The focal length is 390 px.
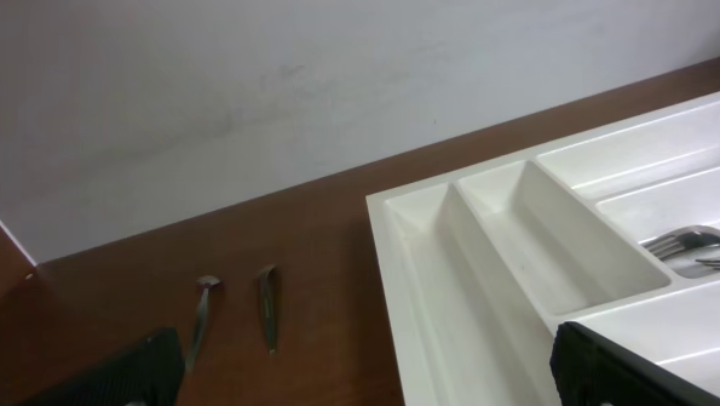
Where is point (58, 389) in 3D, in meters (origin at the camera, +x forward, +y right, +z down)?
(0.065, -0.049, 0.030)

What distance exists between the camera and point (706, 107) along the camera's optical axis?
0.380 metres

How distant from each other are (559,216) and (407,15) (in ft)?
1.166

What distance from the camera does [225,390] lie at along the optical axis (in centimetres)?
33.0

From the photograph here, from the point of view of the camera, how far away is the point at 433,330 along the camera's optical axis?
0.324 meters

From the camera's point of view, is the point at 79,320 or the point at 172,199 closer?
the point at 79,320

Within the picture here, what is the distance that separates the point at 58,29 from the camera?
1.745 feet

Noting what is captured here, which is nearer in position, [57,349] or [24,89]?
[57,349]

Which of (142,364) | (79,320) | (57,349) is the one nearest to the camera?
(142,364)

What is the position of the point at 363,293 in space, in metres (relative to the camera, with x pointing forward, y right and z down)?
(0.385, 0.004, 0.089)

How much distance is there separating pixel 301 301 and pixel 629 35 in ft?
1.993

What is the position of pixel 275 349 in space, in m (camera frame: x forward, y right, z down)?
(0.355, -0.076, 0.132)

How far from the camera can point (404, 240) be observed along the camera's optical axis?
428 mm

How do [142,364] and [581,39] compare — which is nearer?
[142,364]

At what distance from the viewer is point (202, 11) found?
0.531 metres

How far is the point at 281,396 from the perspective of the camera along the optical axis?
0.309 m

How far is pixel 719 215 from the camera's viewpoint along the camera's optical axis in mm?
317

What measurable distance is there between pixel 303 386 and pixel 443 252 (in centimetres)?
18.6

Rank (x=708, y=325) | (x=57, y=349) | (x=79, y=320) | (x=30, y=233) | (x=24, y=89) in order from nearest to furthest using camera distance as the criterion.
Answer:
(x=708, y=325) < (x=57, y=349) < (x=79, y=320) < (x=24, y=89) < (x=30, y=233)

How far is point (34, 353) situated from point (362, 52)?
55.2cm

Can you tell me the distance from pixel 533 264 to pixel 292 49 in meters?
0.427

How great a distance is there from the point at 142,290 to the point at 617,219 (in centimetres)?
54.0

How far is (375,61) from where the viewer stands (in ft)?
1.880
